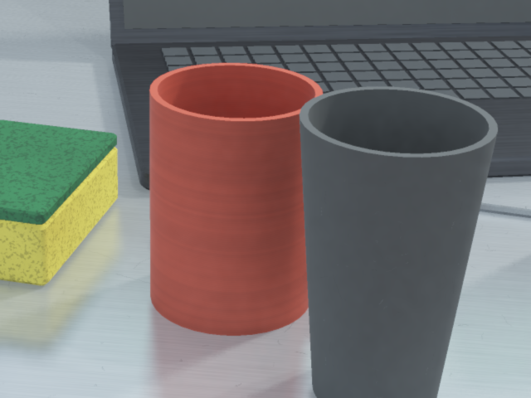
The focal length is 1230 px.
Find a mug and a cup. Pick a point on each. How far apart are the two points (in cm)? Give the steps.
Mug: at (228, 197), depth ≈ 47.6 cm
Cup: at (388, 233), depth ≈ 40.8 cm
Offset across the image ≈ 5.7 cm
Depth offset = 47.6 − 40.8 = 6.8 cm
Straight-line distance = √(offset across the image² + depth offset²) = √(5.7² + 6.8²) = 8.9 cm
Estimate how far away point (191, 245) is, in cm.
48.8
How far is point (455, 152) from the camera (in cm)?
39.8
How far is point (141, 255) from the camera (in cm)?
56.3
